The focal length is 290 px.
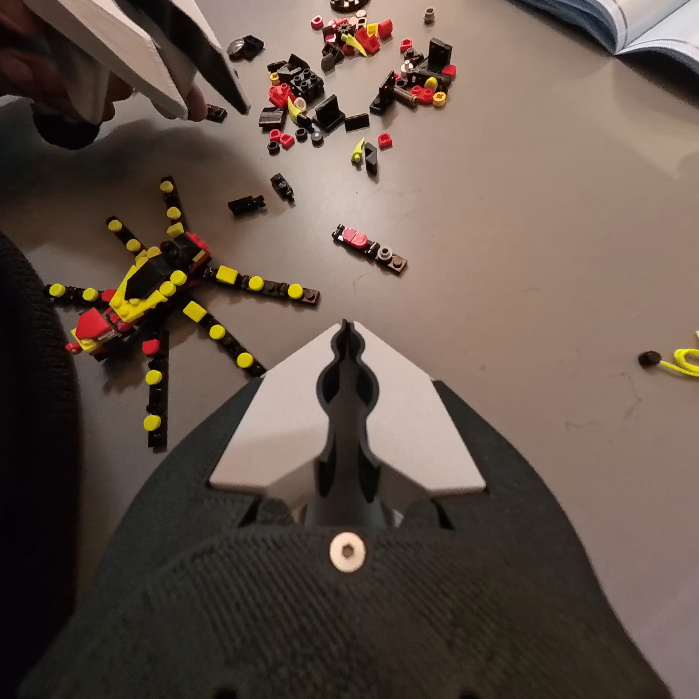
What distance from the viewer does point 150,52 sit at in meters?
0.12

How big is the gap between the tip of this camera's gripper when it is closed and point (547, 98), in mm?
183

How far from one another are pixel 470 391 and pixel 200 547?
0.12 meters

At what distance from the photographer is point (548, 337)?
14.1cm

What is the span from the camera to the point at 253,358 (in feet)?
0.51

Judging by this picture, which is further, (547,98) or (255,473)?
(547,98)

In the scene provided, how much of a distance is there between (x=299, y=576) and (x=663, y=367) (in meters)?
0.17

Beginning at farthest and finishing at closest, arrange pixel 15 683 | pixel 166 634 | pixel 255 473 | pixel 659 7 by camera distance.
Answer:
pixel 659 7, pixel 15 683, pixel 255 473, pixel 166 634

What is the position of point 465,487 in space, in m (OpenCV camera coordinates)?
(0.025, 0.030, 0.064)

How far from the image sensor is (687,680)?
0.339 feet

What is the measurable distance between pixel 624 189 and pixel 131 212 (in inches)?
11.78

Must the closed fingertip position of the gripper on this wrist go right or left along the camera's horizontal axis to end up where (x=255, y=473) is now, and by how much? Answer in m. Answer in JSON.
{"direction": "left", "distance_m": 0.021}

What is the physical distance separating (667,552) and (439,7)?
343 millimetres

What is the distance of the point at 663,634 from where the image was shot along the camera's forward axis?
0.352ft

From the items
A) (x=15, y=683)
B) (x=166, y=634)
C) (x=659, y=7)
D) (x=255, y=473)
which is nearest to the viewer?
(x=166, y=634)

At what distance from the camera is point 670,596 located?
11.0cm

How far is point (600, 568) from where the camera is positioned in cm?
11.5

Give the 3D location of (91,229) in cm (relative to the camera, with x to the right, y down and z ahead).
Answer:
(-17.9, -8.3, 20.3)

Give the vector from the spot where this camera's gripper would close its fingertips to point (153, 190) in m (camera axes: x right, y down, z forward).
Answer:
(-0.136, -0.096, 0.052)

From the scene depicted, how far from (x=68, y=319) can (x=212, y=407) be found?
12.0 centimetres

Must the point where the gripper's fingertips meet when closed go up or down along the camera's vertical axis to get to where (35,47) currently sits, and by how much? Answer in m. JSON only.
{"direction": "up", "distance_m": 0.142}

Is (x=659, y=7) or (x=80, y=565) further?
(x=659, y=7)

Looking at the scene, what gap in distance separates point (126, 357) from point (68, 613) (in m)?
0.12

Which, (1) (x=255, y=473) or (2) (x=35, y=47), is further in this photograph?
(2) (x=35, y=47)

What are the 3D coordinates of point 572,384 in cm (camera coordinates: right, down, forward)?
(10.2, 1.6, 13.4)

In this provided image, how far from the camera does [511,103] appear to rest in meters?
0.18

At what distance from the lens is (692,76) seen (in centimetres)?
16.6
